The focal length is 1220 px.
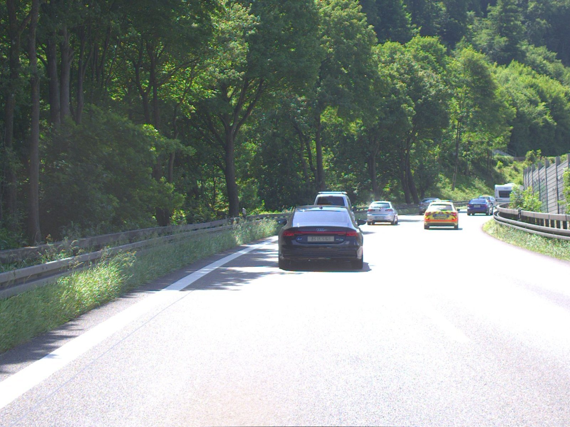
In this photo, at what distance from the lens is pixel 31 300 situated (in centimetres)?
1382

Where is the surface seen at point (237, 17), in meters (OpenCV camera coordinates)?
(-1.89, -7.81, 49.07)

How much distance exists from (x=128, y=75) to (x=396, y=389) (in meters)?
40.9

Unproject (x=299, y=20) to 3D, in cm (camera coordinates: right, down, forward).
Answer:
(71, -957, 6075)

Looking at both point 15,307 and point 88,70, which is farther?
point 88,70

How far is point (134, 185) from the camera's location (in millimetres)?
35378

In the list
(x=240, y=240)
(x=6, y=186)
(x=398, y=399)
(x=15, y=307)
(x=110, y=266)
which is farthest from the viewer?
(x=240, y=240)

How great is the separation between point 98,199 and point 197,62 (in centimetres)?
1889

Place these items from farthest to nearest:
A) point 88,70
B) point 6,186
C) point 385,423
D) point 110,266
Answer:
1. point 88,70
2. point 6,186
3. point 110,266
4. point 385,423

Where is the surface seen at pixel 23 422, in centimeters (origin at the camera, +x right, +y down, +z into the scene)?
(-178, 141, 833)

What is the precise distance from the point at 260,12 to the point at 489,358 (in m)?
49.3

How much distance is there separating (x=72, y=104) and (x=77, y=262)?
20.4 meters

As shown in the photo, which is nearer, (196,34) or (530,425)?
(530,425)

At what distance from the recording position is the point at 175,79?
49155 mm

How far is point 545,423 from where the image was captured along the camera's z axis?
8.42m

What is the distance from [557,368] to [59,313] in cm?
613

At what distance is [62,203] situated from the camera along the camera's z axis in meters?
30.6

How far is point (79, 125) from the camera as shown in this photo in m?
36.3

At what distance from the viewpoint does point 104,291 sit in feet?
55.8

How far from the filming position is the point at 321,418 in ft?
27.6

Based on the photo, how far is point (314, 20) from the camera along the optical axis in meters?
60.7

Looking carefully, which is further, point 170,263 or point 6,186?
point 6,186

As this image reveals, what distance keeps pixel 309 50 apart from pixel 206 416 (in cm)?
5257
